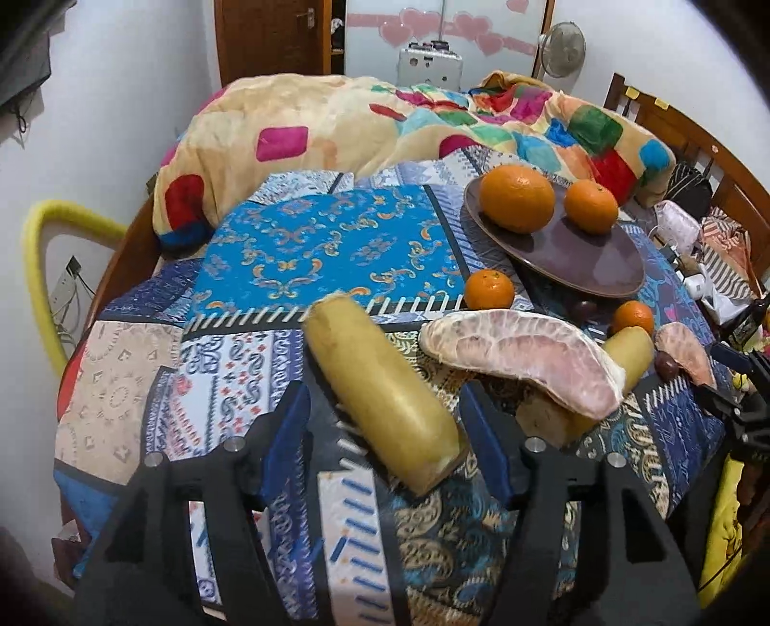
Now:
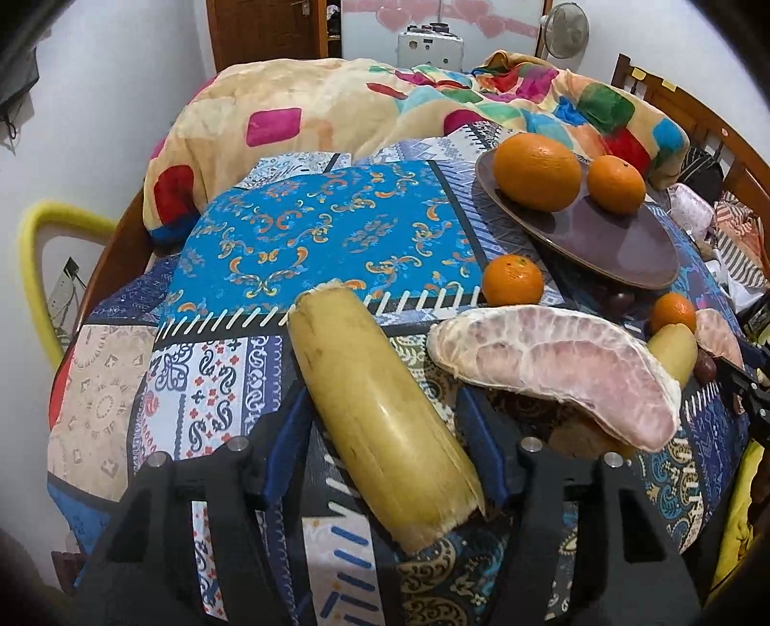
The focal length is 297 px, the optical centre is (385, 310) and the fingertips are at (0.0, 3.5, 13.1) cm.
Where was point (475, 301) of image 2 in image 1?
[458, 306]
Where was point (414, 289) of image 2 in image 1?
[409, 295]
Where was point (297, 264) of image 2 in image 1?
[312, 273]
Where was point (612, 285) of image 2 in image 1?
[578, 295]
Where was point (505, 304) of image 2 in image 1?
[481, 308]
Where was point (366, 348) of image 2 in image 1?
[372, 342]
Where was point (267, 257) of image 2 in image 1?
[286, 266]
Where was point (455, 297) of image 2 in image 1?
[441, 303]
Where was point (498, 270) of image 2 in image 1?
[477, 282]
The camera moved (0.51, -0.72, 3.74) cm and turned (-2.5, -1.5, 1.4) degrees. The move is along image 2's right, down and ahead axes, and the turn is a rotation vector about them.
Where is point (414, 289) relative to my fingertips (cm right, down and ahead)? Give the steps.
In image 1: (409, 295)
Lens distortion: small
Without the rotation = (409, 295) rotated by (2.5, 1.5, -1.4) degrees = (416, 281)
Shift in y = 281 - 289 = -8 px, too small to triangulate
Depth by eye: about 15.7 cm
Right of the camera = (x - centre x) * depth / focal length = (414 - 385) * 15.7 / 297 = 1.5 cm
Down from the camera = (y - centre y) * depth / focal length = (289 - 310) * 15.7 / 297 = -1.1 cm
Offset = (right, down, depth) - fingertips = (1.5, -1.1, 15.7) - (0.0, 3.5, 13.1) = (1.5, -4.6, 2.6) cm
Between the fingers? no
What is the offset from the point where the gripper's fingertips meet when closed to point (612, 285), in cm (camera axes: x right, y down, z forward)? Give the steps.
In image 1: (578, 295)
Lens distortion: too large to triangulate
Depth by eye: about 14.5 cm
Right of the camera: about 14.2 cm
Down from the camera: about -1.6 cm
Offset = (right, down, depth) - fingertips = (14.2, -1.6, 14.5) - (0.0, 3.5, 13.1) = (14.2, -5.1, 1.4) cm
Between the fingers? no
